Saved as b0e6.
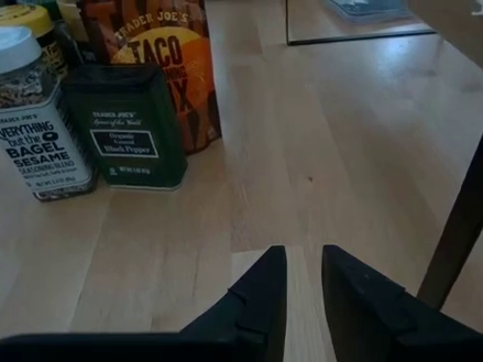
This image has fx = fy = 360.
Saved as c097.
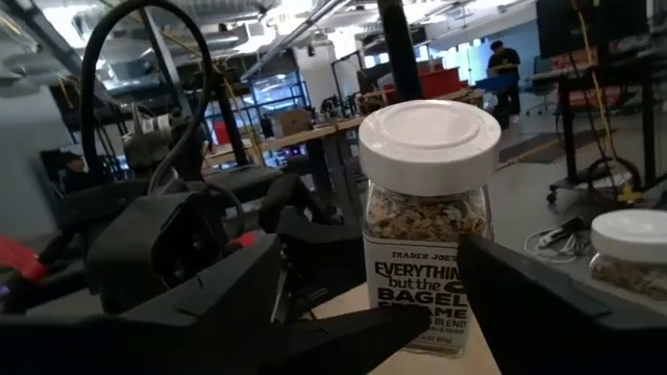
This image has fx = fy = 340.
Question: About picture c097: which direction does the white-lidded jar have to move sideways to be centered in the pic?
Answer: Left.

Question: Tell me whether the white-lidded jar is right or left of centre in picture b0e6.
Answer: Left.

